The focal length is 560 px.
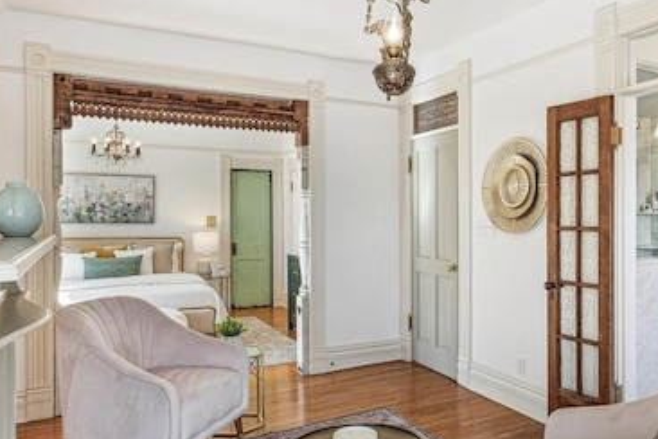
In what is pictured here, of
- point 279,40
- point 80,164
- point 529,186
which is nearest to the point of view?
point 529,186

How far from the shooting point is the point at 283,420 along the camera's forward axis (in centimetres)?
388

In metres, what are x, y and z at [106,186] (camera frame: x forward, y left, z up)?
(7.92, 2.86, 0.44)

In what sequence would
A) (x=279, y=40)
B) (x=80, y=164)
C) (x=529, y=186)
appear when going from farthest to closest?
1. (x=80, y=164)
2. (x=279, y=40)
3. (x=529, y=186)

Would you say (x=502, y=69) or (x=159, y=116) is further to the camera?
(x=159, y=116)

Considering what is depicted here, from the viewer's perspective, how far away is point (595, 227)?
308 cm

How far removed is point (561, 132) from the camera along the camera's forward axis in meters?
3.34

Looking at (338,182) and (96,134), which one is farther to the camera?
(96,134)

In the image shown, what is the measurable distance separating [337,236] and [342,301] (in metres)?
0.59

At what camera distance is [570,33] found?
3.35 m

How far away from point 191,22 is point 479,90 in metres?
2.20

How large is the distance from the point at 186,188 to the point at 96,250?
146 cm

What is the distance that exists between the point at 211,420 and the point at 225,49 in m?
2.97

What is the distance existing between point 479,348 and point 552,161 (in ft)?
5.35

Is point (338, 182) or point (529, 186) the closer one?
point (529, 186)

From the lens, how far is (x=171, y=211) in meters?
8.18

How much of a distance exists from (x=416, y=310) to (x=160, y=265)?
3874 mm

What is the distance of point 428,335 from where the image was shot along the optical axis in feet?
16.2

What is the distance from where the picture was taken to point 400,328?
5.25m

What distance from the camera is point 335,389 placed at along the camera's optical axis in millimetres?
4478

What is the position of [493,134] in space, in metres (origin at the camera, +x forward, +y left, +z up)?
(4.06, -1.24, 0.65)

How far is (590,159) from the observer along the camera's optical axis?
10.3ft

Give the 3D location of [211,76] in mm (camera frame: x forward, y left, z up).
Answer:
(4682, 911, 1146)
